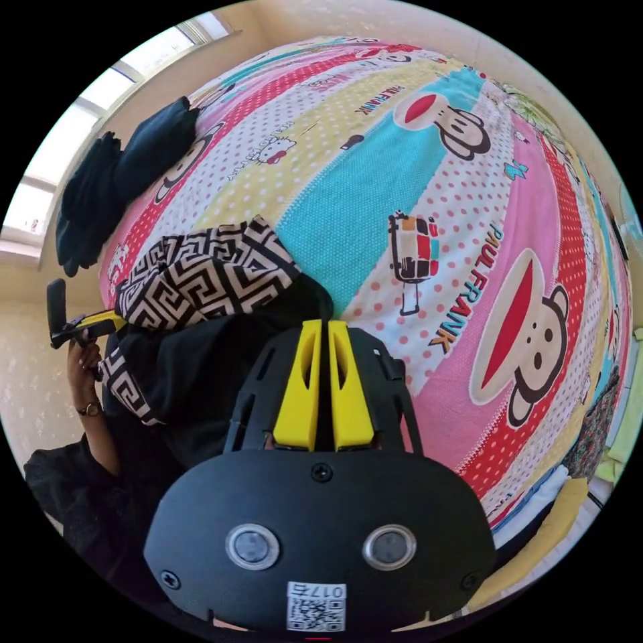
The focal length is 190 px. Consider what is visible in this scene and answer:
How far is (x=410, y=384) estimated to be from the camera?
0.149 metres

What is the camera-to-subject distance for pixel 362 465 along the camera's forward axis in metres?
0.046

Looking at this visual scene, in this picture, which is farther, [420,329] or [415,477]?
[420,329]

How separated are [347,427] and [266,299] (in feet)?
0.409

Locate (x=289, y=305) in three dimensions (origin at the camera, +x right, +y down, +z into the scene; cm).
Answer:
(-2.8, -2.0, 15.7)

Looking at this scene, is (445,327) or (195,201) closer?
(445,327)

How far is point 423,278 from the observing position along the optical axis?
0.497 ft

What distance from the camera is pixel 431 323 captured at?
0.493ft

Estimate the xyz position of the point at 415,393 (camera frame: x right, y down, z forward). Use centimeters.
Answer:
(8.2, 5.7, 14.8)

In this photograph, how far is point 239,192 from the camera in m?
0.172

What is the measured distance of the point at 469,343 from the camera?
5.64 inches

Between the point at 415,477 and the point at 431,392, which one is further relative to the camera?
the point at 431,392

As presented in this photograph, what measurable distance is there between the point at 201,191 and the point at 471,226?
1.090 feet

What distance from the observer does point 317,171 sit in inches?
6.34

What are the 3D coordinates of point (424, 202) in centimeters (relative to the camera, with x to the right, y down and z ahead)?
(10.7, -13.0, 15.2)

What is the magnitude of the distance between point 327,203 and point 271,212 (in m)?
0.057

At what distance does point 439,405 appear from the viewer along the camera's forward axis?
143mm

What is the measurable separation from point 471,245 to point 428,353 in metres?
0.122

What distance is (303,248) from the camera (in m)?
0.162

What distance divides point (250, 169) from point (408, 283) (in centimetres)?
22.6

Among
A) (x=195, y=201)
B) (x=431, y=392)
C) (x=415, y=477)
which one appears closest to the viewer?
(x=415, y=477)

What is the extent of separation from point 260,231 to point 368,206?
0.347 ft

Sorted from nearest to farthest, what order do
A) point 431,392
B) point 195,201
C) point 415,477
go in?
point 415,477
point 431,392
point 195,201
